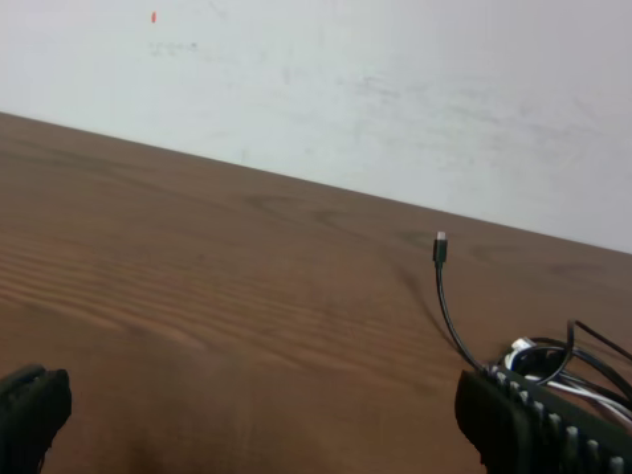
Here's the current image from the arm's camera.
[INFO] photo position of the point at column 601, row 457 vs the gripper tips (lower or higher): Lower.
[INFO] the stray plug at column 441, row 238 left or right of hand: Right.
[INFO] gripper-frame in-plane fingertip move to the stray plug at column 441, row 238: Right by 16 cm, then down by 10 cm.
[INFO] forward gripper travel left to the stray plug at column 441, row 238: 28 cm.
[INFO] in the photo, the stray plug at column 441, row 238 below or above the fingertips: Above.
